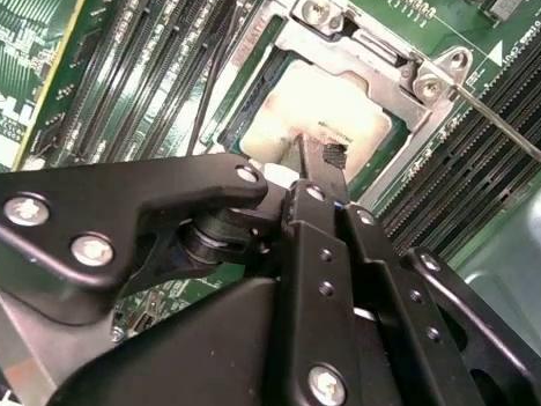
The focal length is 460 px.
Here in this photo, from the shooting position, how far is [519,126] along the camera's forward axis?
163 millimetres

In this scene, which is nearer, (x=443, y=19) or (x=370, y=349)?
(x=370, y=349)

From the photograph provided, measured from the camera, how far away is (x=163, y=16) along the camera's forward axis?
0.14 meters

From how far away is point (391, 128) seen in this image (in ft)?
0.53

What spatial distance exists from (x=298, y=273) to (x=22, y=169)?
109 mm

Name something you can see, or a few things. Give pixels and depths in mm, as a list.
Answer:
- cpu cover (373, 51): 146 mm

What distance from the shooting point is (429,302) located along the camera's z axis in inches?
3.79

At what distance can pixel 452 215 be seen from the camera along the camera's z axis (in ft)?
0.60

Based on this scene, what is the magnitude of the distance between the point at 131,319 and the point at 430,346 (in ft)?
0.51

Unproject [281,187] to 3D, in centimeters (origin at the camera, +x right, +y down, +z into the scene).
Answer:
(0.3, -0.4, 13.2)

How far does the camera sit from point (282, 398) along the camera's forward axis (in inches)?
2.41

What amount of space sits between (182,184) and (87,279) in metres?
0.04

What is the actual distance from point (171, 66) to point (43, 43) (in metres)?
0.04

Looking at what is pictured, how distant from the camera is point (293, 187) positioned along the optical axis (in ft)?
0.41

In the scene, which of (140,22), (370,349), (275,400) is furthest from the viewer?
(140,22)

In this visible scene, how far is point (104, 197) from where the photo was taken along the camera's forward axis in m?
0.08

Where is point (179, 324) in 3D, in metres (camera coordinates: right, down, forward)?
(-0.014, 0.019, 0.071)

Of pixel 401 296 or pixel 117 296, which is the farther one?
pixel 401 296
